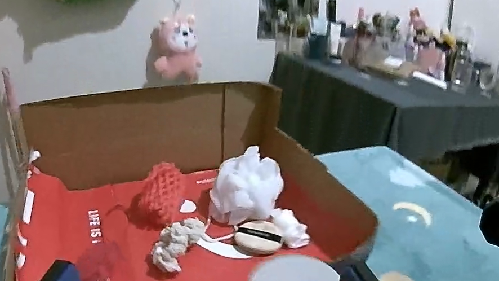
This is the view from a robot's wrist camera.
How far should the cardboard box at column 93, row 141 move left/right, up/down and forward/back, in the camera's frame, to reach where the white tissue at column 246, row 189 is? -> right 20.1 cm / down 6.1 cm / back 4.5 cm
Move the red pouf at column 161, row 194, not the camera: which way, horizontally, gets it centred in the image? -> right
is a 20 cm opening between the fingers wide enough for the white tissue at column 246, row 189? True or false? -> true
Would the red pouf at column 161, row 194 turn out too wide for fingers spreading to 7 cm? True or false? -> false
